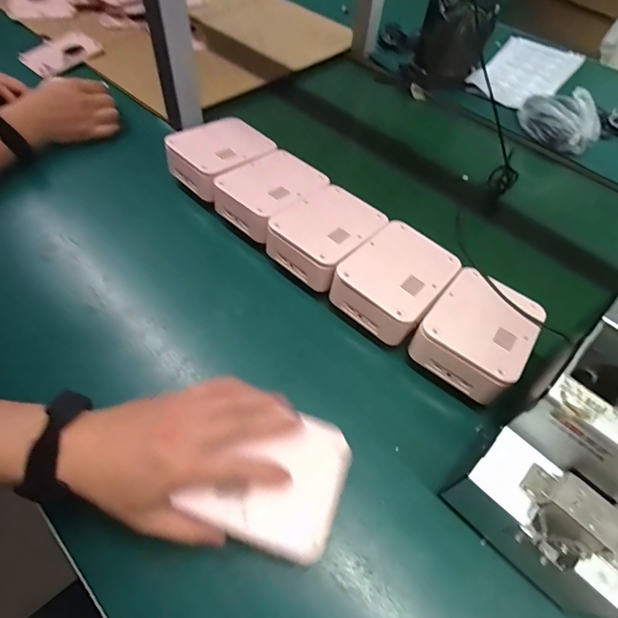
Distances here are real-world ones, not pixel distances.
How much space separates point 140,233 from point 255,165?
383mm

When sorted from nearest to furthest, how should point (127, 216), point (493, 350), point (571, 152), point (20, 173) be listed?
point (493, 350)
point (20, 173)
point (571, 152)
point (127, 216)

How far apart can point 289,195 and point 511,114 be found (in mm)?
499

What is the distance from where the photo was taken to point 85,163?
661 millimetres

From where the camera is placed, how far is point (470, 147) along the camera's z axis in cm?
76.5

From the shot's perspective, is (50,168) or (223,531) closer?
(223,531)

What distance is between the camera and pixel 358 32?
80.3 centimetres

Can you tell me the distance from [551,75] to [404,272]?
0.76 meters

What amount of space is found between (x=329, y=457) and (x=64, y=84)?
60.6cm

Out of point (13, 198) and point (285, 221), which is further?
point (13, 198)

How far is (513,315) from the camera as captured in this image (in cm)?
42.4

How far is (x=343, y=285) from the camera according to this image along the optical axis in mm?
437

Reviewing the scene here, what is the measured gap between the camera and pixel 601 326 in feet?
1.01

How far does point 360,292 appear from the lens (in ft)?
1.39

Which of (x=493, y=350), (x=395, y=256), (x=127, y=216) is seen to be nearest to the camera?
(x=493, y=350)

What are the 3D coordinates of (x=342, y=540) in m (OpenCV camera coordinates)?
(0.029, 0.200, 0.357)

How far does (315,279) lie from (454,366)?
0.569 ft

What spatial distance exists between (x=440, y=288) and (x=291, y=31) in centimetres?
72.1

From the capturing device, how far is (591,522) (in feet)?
0.89

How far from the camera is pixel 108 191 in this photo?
717mm

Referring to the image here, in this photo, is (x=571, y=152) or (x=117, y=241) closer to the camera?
(x=571, y=152)

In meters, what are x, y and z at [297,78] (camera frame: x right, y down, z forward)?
(-0.021, -0.432, 0.775)

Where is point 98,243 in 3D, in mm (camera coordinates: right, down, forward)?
(-395, -123, 775)
